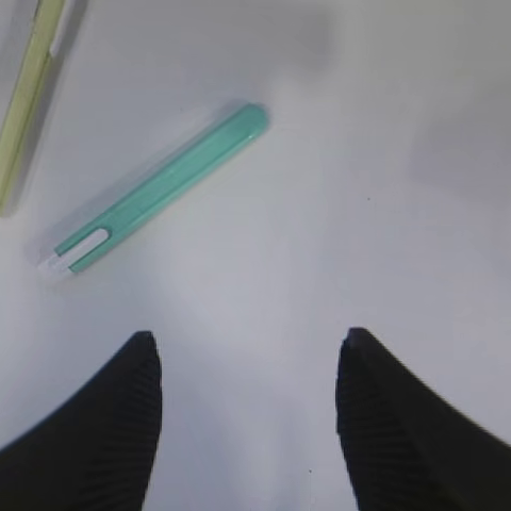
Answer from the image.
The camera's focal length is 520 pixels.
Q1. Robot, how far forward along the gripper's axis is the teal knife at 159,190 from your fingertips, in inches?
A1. approximately 5.3 inches

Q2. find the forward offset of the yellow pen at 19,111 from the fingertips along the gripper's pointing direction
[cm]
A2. approximately 13.4 centimetres

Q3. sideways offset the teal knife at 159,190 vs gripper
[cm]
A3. left 3.8 centimetres

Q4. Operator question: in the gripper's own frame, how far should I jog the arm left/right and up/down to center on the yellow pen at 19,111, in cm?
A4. left 9.6 centimetres; up 2.8 centimetres

